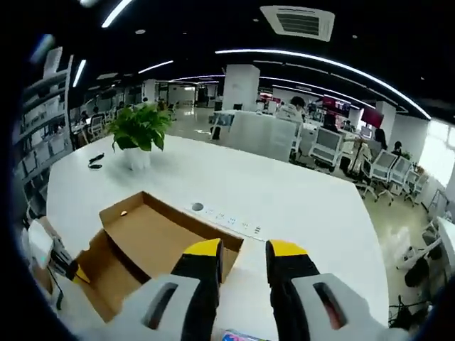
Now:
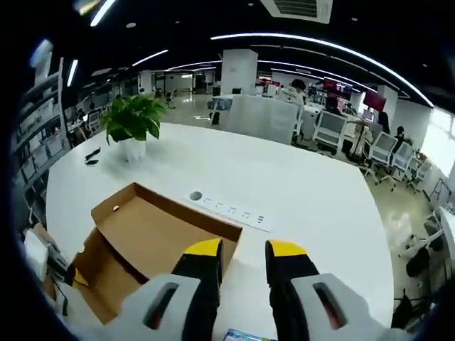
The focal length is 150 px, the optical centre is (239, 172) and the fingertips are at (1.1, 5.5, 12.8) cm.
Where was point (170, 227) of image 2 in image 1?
[175, 233]
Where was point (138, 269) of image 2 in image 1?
[144, 270]
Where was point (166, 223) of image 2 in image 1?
[169, 230]
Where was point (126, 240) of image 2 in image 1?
[133, 242]
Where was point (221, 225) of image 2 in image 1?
[221, 235]
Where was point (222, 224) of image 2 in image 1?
[222, 233]
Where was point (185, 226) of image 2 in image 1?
[188, 234]
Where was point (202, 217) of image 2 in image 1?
[204, 226]
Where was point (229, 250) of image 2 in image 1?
[230, 258]
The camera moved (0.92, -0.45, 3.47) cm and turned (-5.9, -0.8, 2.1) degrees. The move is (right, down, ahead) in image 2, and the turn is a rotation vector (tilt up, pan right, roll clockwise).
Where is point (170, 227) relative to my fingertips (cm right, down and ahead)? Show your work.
Match in image 1: (175, 233)
Lens distortion: large, but it mostly cancels out here
With the camera's turn undone = (175, 233) rotated by (5.9, 0.8, -2.1) degrees = (182, 218)
Disparity in x = 182 - 170 = 12 px
Pixels from centre = 182 - 239 = -57 px
Depth = (focal length * move right - pixels from centre * move ahead) / disparity = (150 * 0.92 - (-57) * 3.47) / 12 = (138 - (-197.79)) / 12 = 335.79 / 12 = 28.0 cm
Right of the camera ~ -14.7 cm
Down from the camera ~ 11.7 cm
From the fingertips = (right, down, depth) - fingertips = (-14.7, 11.7, 28.0) - (1.1, 5.5, 12.8) = (-15.8, 6.2, 15.2) cm
If I closed now, would that point be between the fingertips? no
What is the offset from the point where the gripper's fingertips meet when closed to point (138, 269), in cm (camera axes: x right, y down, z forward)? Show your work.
Match in image 1: (144, 270)
Lens distortion: too large to triangulate
Estimated depth ~ 17.0 cm
Right of the camera ~ -16.9 cm
Down from the camera ~ 16.4 cm
From the fingertips = (right, down, depth) - fingertips = (-16.9, 16.4, 17.0) - (1.1, 5.5, 12.8) = (-18.0, 10.9, 4.2) cm
If I closed now, would that point be between the fingertips? no
